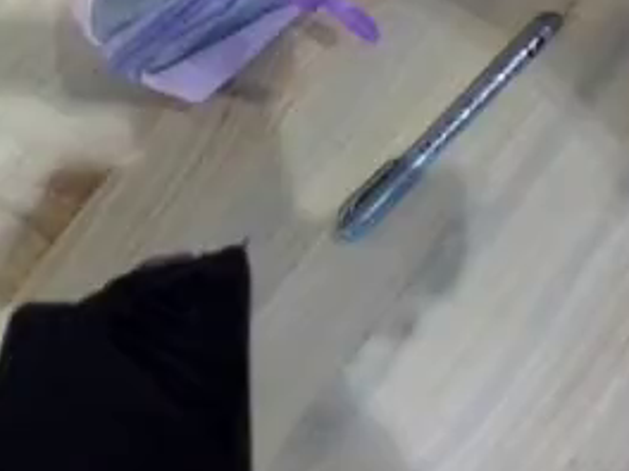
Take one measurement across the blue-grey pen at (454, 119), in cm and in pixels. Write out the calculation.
Actual size ~ 14.5 cm
Opposite edges: (338, 236), (559, 15)
Size in the image = sqrt((559 - 338)**2 + (236 - 15)**2) = 313 px
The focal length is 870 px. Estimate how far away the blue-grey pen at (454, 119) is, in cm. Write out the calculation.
Distance = focal length * actual size / size in the image = 870 * 14.5 / 313 = 40.3 cm
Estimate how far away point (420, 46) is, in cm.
39.8
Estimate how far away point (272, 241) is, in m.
0.393
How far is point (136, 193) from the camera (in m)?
0.380
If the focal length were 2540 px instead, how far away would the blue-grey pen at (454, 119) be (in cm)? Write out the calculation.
Distance = focal length * actual size / size in the image = 2540 * 14.5 / 313 = 117.7 cm
